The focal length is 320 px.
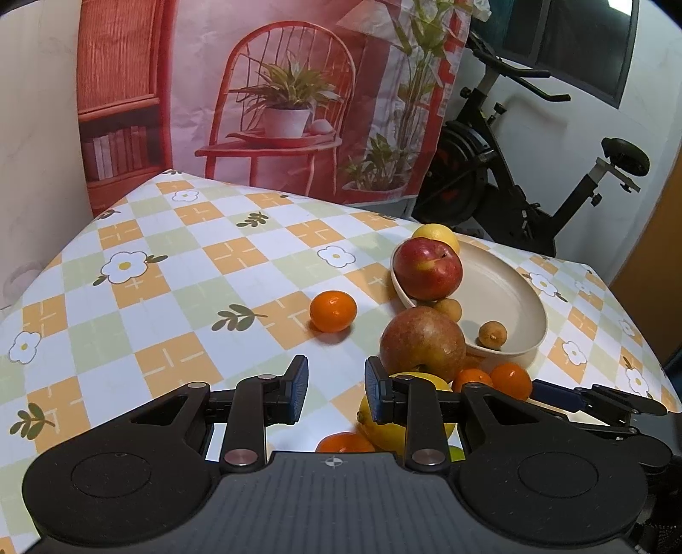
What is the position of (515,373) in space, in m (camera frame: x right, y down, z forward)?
(0.153, 0.072, 0.233)

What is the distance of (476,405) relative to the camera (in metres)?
0.083

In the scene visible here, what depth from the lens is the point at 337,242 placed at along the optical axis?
0.395 metres

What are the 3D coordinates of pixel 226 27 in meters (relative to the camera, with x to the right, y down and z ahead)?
(-0.243, -0.589, 0.503)

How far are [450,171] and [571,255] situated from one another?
0.712 m

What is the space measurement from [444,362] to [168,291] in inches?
9.93

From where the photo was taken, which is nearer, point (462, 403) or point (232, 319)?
point (462, 403)

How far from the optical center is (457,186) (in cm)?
129.6

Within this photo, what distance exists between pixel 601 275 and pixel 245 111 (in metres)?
1.563

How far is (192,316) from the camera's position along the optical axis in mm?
262

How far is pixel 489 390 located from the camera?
0.092m

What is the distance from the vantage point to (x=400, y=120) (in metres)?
1.023

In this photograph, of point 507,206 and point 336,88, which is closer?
point 336,88

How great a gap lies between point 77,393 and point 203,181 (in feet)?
1.338

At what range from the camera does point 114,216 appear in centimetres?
35.6

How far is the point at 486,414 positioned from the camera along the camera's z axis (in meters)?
0.076

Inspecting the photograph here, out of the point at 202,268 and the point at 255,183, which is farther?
the point at 255,183

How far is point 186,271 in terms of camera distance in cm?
30.3

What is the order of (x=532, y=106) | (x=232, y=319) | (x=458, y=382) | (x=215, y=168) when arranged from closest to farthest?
(x=458, y=382)
(x=232, y=319)
(x=215, y=168)
(x=532, y=106)

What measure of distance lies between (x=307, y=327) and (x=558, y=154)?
1466 mm

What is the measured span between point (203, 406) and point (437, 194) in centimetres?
146.7

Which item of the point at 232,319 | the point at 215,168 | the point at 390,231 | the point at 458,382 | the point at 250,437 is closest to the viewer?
the point at 250,437

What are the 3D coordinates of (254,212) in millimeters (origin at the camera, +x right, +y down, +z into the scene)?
(-111, -104, 417)
